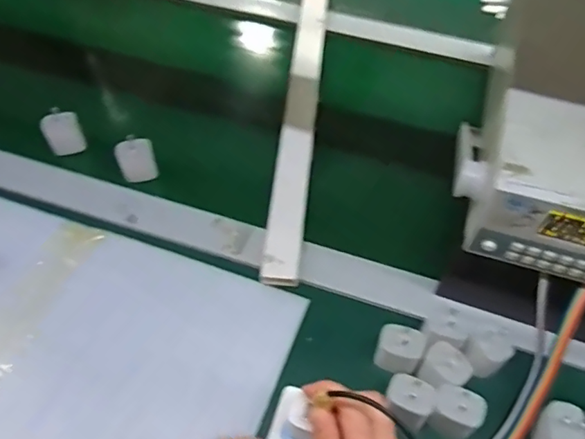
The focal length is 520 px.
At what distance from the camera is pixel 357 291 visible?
22.18 inches

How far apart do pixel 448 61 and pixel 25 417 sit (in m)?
0.67

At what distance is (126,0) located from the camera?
3.031 ft

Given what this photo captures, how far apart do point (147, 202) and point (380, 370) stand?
0.34 m

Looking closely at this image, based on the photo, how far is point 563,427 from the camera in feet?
1.43

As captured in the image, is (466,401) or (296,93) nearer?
(466,401)

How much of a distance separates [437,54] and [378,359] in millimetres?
458

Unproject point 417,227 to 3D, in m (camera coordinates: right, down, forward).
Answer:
(0.172, 0.011, 0.712)

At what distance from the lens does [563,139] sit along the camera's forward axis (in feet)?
1.37

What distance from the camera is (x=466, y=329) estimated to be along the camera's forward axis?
482 millimetres

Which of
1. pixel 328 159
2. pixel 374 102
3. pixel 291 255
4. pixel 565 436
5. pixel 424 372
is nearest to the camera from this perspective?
pixel 565 436

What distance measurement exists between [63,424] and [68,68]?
2.328 feet

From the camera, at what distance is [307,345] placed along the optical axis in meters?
0.53

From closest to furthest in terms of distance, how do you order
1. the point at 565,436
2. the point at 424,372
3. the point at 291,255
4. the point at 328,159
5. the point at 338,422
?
the point at 338,422
the point at 565,436
the point at 424,372
the point at 291,255
the point at 328,159

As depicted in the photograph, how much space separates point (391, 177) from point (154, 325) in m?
0.36

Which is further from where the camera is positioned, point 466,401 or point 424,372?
point 424,372

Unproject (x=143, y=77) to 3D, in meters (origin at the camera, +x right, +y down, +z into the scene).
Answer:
(-0.297, -0.283, 1.048)

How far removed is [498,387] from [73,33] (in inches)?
34.55

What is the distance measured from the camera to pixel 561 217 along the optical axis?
0.40 metres

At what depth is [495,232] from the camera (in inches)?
17.00

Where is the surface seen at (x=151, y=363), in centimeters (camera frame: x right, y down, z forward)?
(-14.1, 14.4, 52.6)

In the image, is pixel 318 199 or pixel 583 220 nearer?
pixel 583 220

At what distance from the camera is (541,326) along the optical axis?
1.572 feet
